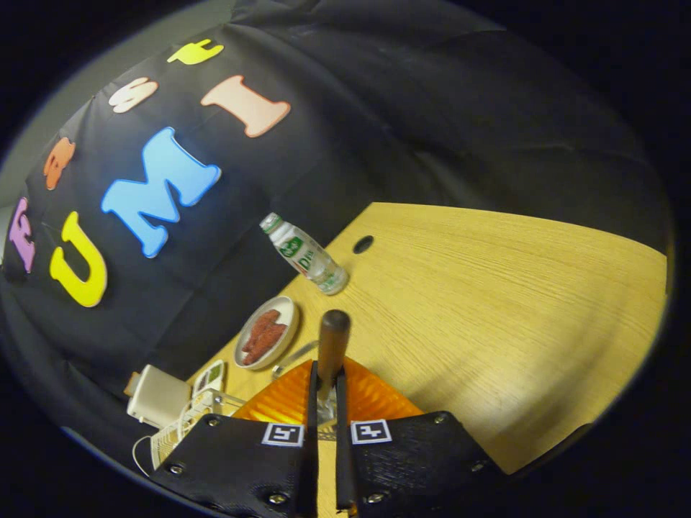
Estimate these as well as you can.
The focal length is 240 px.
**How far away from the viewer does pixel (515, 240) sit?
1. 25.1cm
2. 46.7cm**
1.

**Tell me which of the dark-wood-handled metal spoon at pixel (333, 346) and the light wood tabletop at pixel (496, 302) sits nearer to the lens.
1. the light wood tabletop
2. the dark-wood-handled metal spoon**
2.

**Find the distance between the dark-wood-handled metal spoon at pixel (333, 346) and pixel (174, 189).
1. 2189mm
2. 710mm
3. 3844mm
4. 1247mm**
2.

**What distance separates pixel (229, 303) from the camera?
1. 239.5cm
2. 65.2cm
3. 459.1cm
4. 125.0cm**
2.

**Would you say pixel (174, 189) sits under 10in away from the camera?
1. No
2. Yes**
1.

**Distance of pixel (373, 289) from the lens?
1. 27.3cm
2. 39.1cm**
2.

